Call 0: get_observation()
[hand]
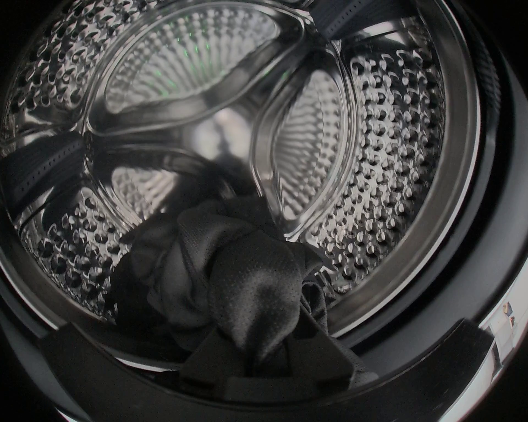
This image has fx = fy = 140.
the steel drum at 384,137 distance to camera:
18 cm
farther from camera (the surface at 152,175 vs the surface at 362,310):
the surface at 152,175
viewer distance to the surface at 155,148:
16 cm
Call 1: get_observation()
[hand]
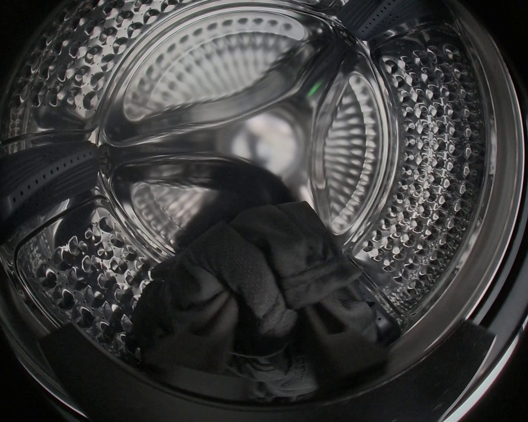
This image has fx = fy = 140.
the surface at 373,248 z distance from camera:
23 cm
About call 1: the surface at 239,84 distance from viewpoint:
12 cm
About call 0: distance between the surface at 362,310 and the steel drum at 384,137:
25 cm
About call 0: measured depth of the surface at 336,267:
24 cm
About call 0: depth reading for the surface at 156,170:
18 cm
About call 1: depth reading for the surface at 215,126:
13 cm
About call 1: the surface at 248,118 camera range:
13 cm
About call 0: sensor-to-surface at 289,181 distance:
28 cm
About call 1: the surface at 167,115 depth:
13 cm
